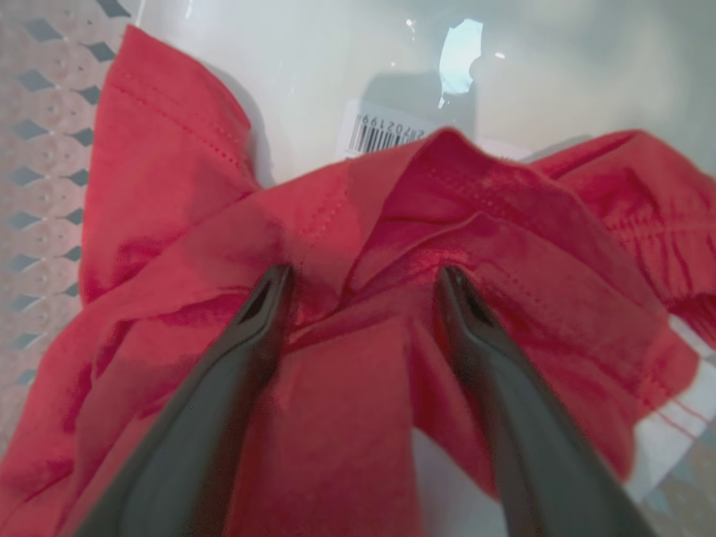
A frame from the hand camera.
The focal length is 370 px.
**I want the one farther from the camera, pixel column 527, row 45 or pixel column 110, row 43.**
pixel column 527, row 45

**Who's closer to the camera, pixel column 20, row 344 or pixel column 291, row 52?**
pixel column 20, row 344

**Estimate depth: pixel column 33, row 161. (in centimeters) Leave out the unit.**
8.7

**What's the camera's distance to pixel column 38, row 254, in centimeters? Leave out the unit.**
9.6

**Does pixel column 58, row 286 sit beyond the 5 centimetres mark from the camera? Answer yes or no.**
Yes.

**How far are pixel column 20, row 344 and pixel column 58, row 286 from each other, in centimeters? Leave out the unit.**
1.8

